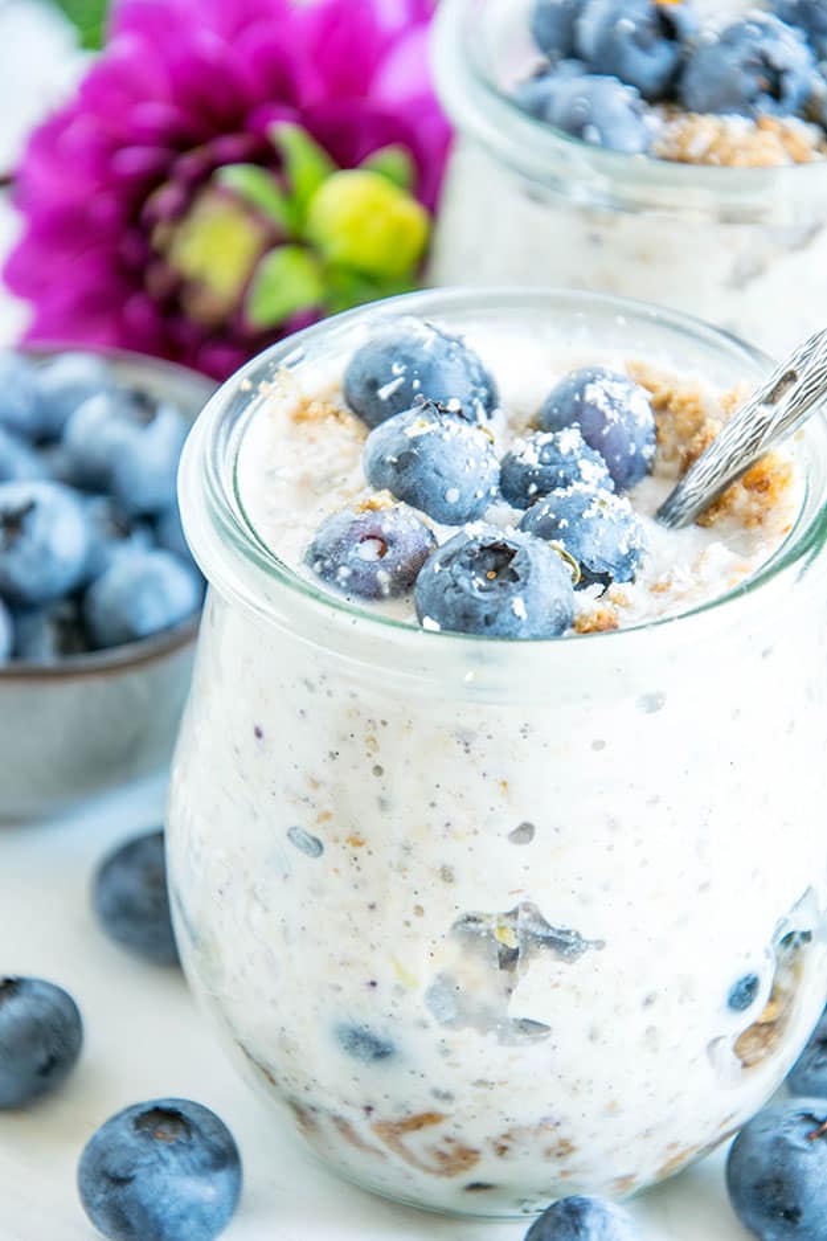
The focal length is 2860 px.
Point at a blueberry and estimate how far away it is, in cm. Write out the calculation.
Location: (495, 586)
Opposite edges: (417, 581), (573, 592)
Span in the image = sqrt((573 - 417)^2 + (592 - 581)^2) = 156 px
True span: about 1.6 cm
Depth = focal length * true span / span in the image = 2860 * 1.6 / 156 = 29.3 cm
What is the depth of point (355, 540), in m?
0.301
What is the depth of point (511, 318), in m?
0.349
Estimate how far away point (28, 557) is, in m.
0.410
